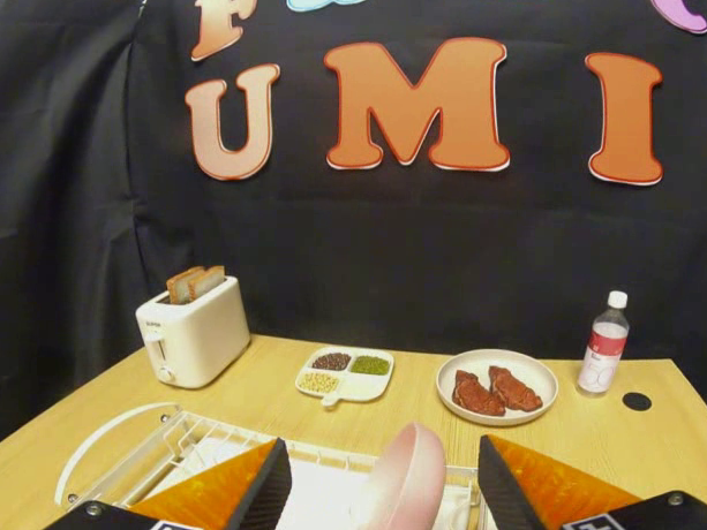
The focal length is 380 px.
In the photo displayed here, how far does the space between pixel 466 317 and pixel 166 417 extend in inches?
24.11

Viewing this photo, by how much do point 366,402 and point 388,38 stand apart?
0.809 m

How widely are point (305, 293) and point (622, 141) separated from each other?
796 millimetres

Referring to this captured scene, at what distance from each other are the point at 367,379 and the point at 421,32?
787mm

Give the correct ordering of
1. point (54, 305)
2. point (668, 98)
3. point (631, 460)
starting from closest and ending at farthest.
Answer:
1. point (631, 460)
2. point (668, 98)
3. point (54, 305)

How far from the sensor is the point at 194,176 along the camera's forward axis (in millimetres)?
929

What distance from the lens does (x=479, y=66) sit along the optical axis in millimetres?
612

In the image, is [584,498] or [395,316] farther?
[395,316]

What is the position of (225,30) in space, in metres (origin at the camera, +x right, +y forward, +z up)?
(-0.351, 0.773, 0.720)

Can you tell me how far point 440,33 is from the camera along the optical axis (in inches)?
24.33

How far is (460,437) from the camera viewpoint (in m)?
0.466

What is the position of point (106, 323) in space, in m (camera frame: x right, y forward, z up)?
(-0.750, 0.955, -0.185)

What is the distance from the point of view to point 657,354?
0.609 m

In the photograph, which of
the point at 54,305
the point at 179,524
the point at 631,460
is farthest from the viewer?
the point at 54,305

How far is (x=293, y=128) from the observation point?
2.588 ft

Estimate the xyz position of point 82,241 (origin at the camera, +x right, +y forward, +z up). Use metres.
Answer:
(-0.787, 0.889, 0.094)

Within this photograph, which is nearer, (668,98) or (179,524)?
(179,524)

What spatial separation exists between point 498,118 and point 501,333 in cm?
50.2

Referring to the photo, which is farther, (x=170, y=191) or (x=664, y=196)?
(x=170, y=191)

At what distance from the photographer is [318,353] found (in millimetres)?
721

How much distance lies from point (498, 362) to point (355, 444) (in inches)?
12.44

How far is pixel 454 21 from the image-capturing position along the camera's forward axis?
599 millimetres

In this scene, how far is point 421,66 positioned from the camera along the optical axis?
65.4 cm
